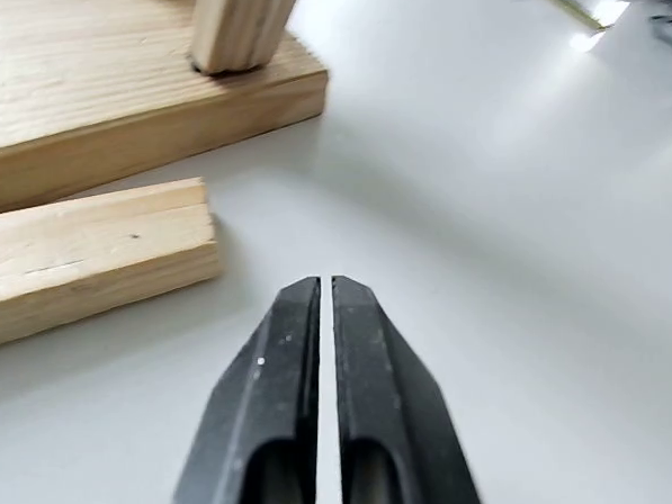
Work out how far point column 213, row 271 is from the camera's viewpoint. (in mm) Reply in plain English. From the viewpoint of this photo, point column 213, row 271 is 125 mm away.
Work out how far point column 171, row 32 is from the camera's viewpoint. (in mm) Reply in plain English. From the viewpoint of this photo, point column 171, row 32 is 163 mm away.
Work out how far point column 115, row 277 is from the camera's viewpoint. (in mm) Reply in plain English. From the viewpoint of this photo, point column 115, row 277 is 104 mm away.
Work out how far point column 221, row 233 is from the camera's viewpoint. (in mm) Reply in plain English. From the viewpoint of this photo, point column 221, row 233 is 139 mm away.
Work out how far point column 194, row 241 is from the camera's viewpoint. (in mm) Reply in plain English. From the viewpoint of this photo, point column 194, row 241 is 113 mm away.
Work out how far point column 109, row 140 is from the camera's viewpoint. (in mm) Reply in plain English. From the viewpoint of this photo, point column 109, row 140 is 132 mm away.
